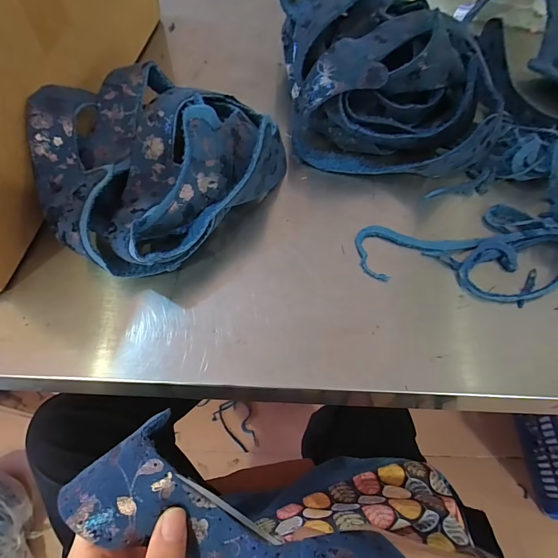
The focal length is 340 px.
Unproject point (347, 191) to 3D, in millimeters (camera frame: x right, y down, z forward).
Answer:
(73, -91, 397)

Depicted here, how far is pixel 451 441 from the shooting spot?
44.26 inches

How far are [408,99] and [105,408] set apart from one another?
52.8 centimetres

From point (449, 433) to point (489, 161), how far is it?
1013 millimetres

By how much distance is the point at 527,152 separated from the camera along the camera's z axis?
0.407 meters

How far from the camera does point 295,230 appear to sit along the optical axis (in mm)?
360

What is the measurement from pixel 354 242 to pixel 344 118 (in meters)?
0.127

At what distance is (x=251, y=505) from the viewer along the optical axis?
43.2cm

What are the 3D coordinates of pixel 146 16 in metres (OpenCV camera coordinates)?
(-0.195, -0.371, 0.529)

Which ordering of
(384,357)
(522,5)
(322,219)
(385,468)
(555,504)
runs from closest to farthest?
(384,357), (322,219), (385,468), (522,5), (555,504)

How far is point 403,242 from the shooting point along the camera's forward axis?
35.9 centimetres

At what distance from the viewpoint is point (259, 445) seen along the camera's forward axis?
3.287 ft

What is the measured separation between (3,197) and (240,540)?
0.333 m

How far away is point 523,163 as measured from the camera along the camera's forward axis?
40.7 cm

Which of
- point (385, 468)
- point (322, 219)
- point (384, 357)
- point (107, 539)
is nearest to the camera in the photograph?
point (107, 539)

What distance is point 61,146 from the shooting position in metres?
0.319

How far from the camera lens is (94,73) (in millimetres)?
402

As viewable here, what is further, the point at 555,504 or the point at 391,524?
the point at 555,504

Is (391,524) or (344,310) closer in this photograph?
(344,310)

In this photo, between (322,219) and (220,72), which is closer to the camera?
(322,219)

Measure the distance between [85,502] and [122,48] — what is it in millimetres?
512

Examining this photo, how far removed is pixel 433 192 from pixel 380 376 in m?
0.222

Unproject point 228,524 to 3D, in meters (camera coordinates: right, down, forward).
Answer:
(-0.026, 0.127, 0.162)
